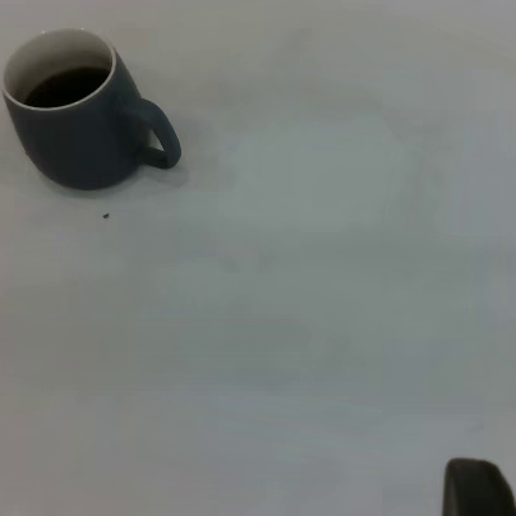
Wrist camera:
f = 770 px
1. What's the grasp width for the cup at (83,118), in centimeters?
approximately 8.2 cm
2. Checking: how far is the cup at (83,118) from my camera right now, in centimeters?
approximately 46.4 cm
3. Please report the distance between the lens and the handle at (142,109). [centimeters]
approximately 48.3 cm
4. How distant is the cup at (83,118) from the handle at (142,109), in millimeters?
approximately 38 mm
